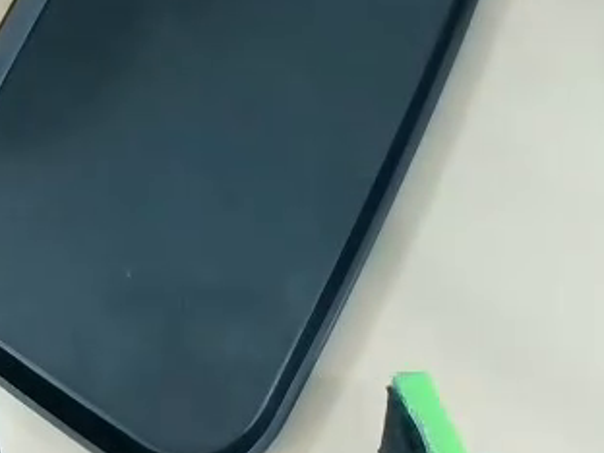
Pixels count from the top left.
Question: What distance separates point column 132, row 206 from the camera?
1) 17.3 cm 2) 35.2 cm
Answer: 2)

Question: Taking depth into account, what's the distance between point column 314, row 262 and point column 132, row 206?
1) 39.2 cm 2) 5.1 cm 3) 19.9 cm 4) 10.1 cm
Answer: 4)

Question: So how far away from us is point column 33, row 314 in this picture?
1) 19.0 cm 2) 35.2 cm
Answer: 2)

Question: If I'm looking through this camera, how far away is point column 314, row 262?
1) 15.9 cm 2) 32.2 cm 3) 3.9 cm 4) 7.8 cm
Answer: 2)

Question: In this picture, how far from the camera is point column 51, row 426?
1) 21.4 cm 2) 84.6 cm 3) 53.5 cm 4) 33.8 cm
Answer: 4)

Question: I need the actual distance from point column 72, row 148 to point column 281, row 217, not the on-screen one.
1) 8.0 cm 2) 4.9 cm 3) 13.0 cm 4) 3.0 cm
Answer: 3)

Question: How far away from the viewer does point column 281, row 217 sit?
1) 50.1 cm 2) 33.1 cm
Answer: 2)

